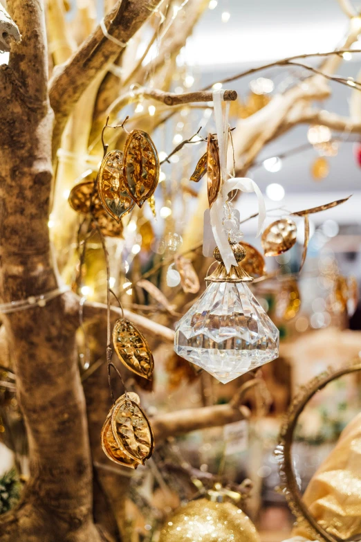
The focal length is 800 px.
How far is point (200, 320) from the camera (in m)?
0.571
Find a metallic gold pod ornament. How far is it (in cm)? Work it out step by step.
Pixel: (140, 167)
Edge pixels: (139, 130), (141, 206)
Apparent size = √((141 − 139)² + (206 − 130)²) = 76 px
Real size ≈ 5.4 cm
Distance = focal length × real size ÷ apparent size = 800 × 5.4 ÷ 76 = 56.8 cm
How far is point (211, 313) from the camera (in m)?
0.569
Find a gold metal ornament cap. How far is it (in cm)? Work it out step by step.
Pixel: (234, 269)
Edge pixels: (218, 282), (244, 248)
Apparent size = √((244 − 218)² + (282 − 248)²) = 43 px
Real size ≈ 3.1 cm
Distance = focal length × real size ÷ apparent size = 800 × 3.1 ÷ 43 = 57.7 cm
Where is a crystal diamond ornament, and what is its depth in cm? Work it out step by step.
Pixel: (227, 326)
Edge pixels: (225, 383), (231, 243)
Apparent size = √((231 − 225)² + (383 − 243)²) = 140 px
Real size ≈ 9.9 cm
Distance = focal length × real size ÷ apparent size = 800 × 9.9 ÷ 140 = 56.6 cm
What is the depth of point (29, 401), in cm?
73.8
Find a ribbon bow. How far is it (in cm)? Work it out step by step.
Pixel: (229, 185)
Edge pixels: (222, 90), (234, 264)
Apparent size = √((234 − 222)² + (264 − 90)²) = 174 px
Real size ≈ 12.4 cm
Distance = focal length × real size ÷ apparent size = 800 × 12.4 ÷ 174 = 57.0 cm
